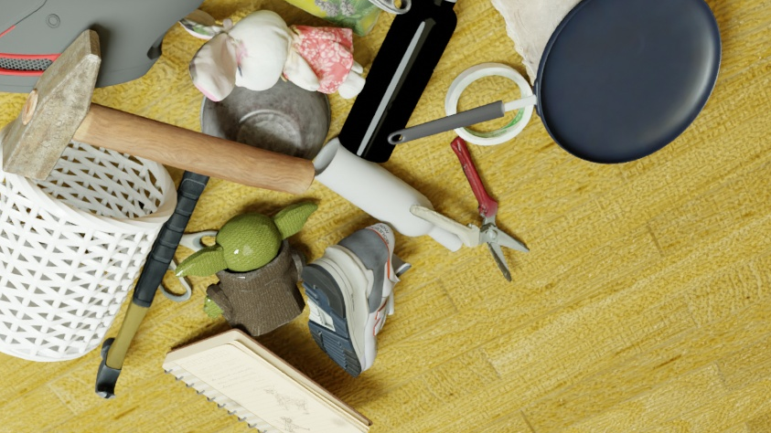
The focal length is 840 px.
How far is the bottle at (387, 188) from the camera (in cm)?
95.2
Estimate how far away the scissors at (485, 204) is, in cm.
96.1
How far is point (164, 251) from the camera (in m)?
0.986
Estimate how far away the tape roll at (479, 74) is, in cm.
92.4
